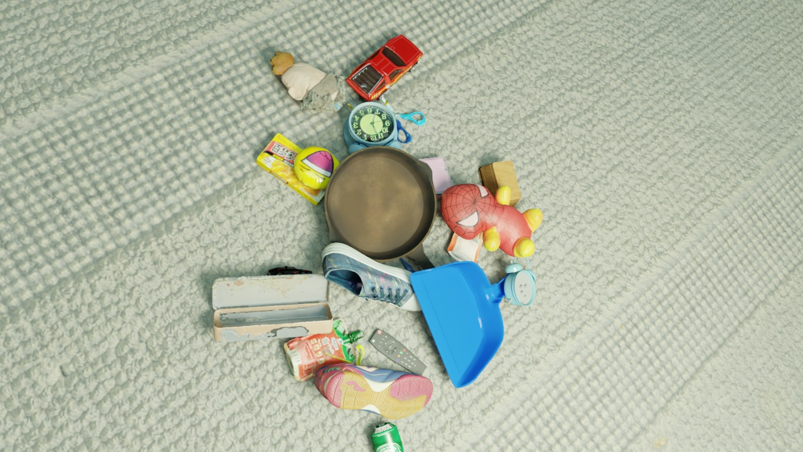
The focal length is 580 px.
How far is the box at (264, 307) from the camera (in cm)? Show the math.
Edges: (213, 311), (328, 303)
True size: about 21.3 cm
Size in the image = sqrt((328 - 213)^2 + (311 - 303)^2) = 115 px
Depth = focal length * true size / size in the image = 580 * 21.3 / 115 = 107.4 cm
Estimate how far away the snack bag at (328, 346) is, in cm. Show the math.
Edges: (286, 359), (363, 335)
True size: about 15.4 cm
Size in the image = sqrt((363 - 286)^2 + (359 - 335)^2) = 81 px
Depth = focal length * true size / size in the image = 580 * 15.4 / 81 = 110.3 cm
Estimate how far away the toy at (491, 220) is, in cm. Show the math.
Edges: (440, 198), (541, 222)
True size: about 21.4 cm
Size in the image = sqrt((541 - 440)^2 + (222 - 198)^2) = 104 px
Depth = focal length * true size / size in the image = 580 * 21.4 / 104 = 119.3 cm
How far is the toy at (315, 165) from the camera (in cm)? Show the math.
Edges: (323, 148), (305, 185)
True size: about 8.3 cm
Size in the image = sqrt((323 - 305)^2 + (185 - 148)^2) = 41 px
Depth = focal length * true size / size in the image = 580 * 8.3 / 41 = 117.4 cm
